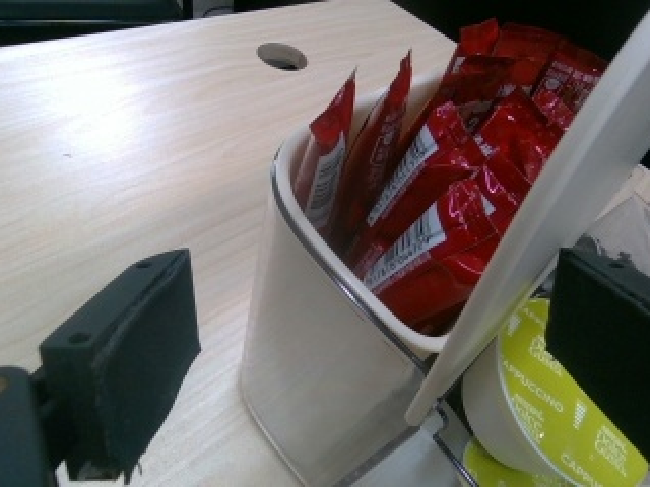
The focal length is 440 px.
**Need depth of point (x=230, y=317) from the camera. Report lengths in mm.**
236

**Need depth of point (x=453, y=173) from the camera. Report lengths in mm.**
115

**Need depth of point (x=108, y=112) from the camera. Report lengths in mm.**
311

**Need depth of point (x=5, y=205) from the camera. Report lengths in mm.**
244

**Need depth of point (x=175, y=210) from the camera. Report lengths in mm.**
272

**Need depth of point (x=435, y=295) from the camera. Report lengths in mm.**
108

